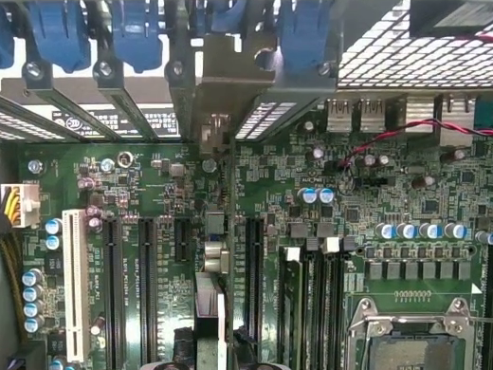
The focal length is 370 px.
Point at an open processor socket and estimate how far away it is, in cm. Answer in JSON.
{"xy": [409, 361], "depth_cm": 22.3}
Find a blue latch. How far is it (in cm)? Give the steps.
Position in the image: (63, 35)
Edges: (35, 41), (85, 27)
Apparent size = √((85 - 35)² + (41 - 27)²) = 52 px
Actual size ≈ 1.3 cm
Distance from the camera = focal length × actual size / apparent size = 370 × 1.3 / 52 = 9.2 cm
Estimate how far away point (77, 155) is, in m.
0.21
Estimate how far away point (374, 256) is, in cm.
21.9
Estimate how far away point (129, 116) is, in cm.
14.7
